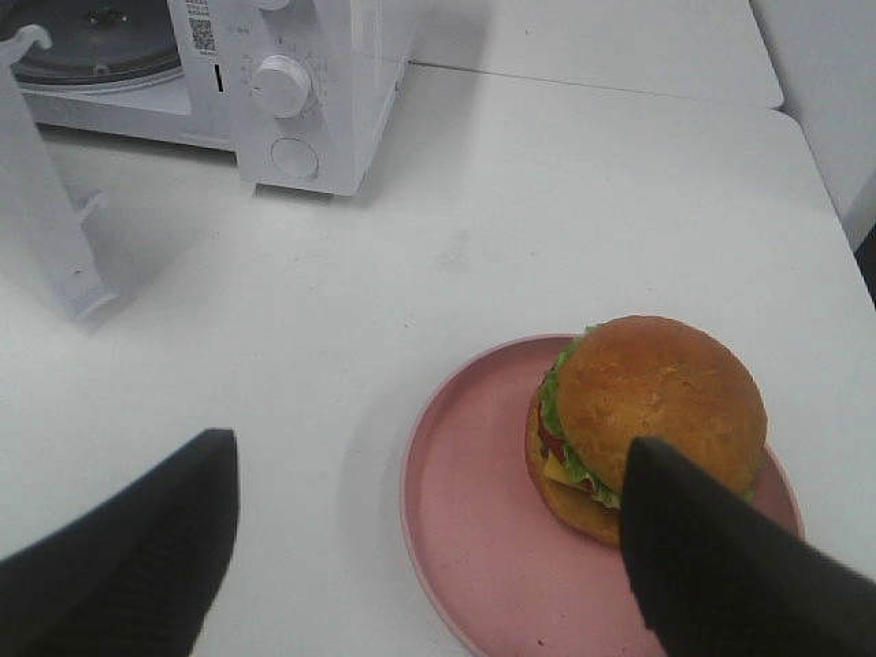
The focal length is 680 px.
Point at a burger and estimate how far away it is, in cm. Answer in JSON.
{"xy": [643, 426], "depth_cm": 28.9}
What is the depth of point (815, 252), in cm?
52.9
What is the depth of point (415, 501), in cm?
35.8
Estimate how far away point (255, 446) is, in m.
0.393
